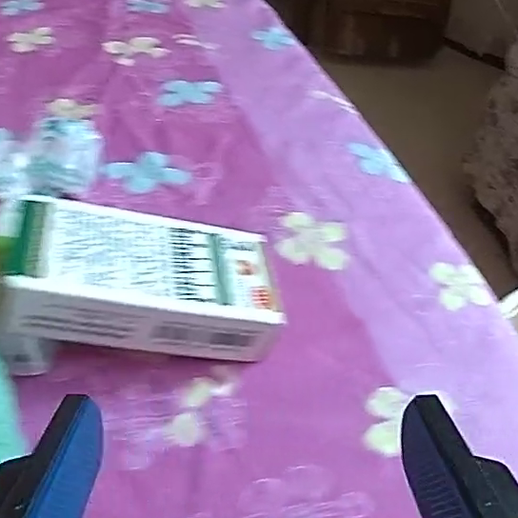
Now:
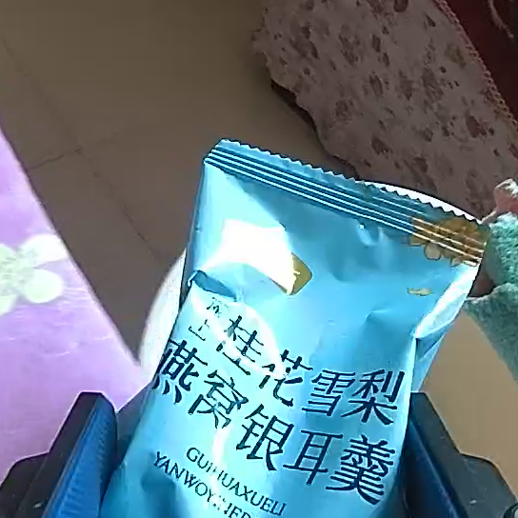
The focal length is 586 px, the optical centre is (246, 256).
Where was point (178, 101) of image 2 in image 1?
hidden
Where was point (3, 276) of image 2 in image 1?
[453, 284]
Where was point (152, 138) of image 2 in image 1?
hidden
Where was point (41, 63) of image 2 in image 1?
hidden
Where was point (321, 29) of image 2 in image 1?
out of view
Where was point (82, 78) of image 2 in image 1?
hidden
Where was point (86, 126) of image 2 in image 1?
hidden
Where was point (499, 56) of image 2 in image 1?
out of view
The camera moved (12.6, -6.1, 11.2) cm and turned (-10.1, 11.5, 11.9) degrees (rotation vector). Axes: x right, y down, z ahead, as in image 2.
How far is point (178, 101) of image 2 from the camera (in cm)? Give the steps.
Same point in image 1: hidden, so can't triangulate
Estimated depth ≈ 92.3 cm
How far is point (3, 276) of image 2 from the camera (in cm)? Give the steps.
Same point in image 1: (453, 284)
Lens distortion: too large to triangulate
Estimated depth ≈ 18.8 cm
